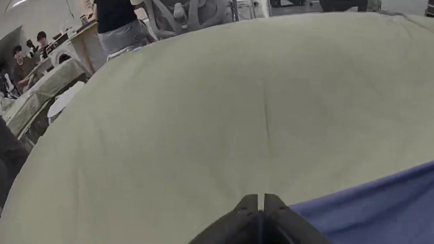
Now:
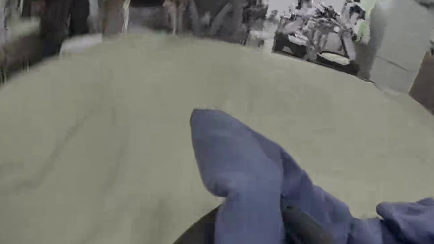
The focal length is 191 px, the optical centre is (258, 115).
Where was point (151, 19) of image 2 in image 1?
[129, 35]
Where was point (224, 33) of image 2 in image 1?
[208, 14]
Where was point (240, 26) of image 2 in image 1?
out of view
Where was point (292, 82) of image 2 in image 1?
[315, 56]
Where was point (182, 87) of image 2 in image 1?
[164, 139]
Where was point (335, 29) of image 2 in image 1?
out of view
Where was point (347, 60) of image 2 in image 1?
out of view
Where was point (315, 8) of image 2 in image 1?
out of view
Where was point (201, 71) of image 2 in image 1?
[187, 92]
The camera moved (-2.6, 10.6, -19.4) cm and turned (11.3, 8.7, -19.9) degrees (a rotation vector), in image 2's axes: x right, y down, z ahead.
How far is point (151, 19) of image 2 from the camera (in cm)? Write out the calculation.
Same point in image 1: (129, 35)
Lens distortion: too large to triangulate
Depth by eye ≈ 121.6 cm
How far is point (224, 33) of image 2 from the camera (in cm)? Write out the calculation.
Same point in image 1: (208, 14)
Lens distortion: too large to triangulate
Depth by eye ≈ 120.8 cm
